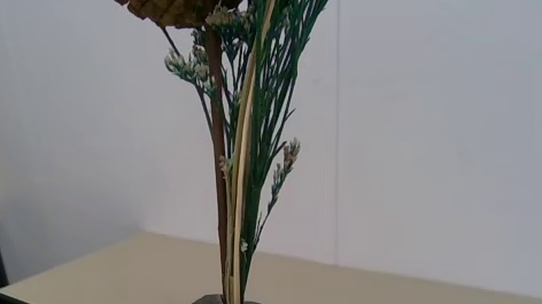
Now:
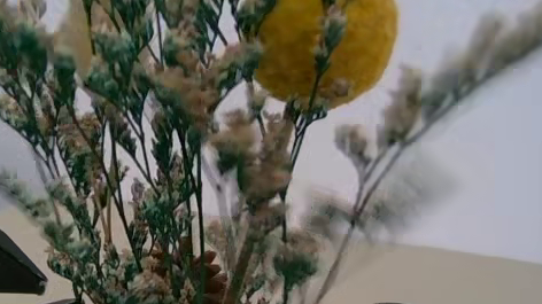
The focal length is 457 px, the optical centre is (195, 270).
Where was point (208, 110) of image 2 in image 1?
moved
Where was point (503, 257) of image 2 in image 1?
out of view
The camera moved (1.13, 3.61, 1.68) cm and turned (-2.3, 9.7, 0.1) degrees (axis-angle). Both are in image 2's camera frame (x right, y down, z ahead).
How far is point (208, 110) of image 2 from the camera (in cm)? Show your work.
Match in image 1: it moved, so can't triangulate
Depth by eye: about 8.9 cm
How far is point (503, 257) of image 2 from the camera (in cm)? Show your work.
Match in image 1: out of view, so can't triangulate
Depth by eye: about 49.9 cm
